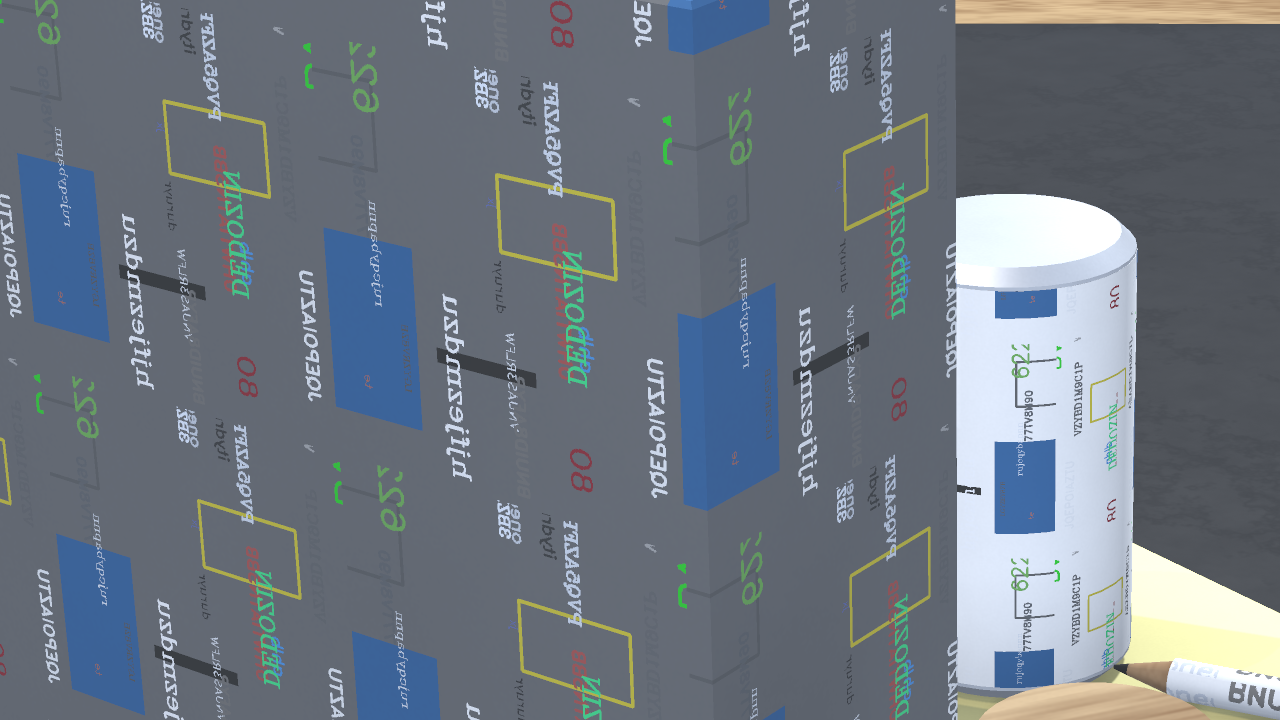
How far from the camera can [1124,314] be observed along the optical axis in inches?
36.65

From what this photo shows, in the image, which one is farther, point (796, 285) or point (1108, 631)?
point (1108, 631)

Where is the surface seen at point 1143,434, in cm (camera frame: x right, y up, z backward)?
(42.8, -6.3, -305.9)

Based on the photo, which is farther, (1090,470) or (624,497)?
(1090,470)

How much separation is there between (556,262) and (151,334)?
79 mm

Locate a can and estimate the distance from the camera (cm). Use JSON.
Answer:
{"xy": [1043, 441], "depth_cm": 92.8}

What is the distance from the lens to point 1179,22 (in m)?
4.20

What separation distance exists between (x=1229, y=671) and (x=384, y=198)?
521 millimetres

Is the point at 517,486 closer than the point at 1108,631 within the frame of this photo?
Yes

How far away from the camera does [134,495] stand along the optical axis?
521 mm

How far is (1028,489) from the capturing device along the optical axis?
93.2 centimetres

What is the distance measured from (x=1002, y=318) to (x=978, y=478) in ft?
0.15

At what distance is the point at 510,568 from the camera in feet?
1.56

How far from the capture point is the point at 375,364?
48.0 centimetres

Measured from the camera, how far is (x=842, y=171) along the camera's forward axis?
0.46m

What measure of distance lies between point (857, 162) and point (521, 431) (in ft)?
0.18

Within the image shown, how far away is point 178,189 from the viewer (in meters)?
0.49

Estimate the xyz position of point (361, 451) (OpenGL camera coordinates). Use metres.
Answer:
(-0.038, -0.012, -0.488)
